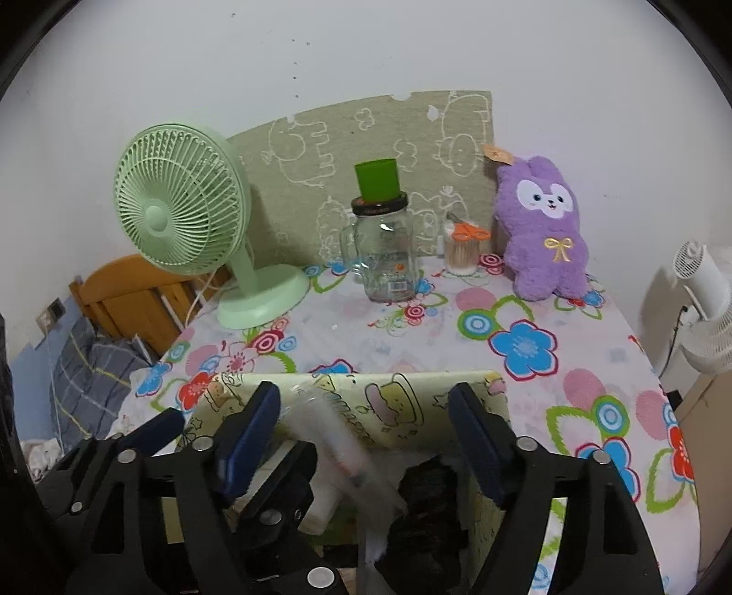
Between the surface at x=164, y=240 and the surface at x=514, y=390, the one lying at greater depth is the surface at x=164, y=240.
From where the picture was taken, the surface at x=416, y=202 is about 43.2 centimetres away.
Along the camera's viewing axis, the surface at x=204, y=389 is 31.1 centimetres out.
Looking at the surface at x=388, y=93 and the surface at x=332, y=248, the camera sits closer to the surface at x=388, y=93.
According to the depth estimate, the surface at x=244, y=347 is 36.5 centimetres from the camera.
